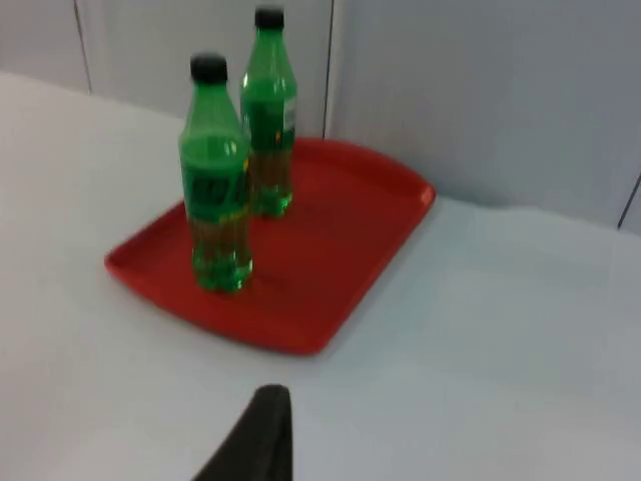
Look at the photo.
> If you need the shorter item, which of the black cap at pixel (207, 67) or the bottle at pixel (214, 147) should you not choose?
the bottle
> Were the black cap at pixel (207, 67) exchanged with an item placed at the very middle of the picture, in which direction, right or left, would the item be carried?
left
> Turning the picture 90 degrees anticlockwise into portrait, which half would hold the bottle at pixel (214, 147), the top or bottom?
bottom
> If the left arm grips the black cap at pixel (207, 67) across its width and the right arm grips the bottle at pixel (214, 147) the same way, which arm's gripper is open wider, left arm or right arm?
right arm
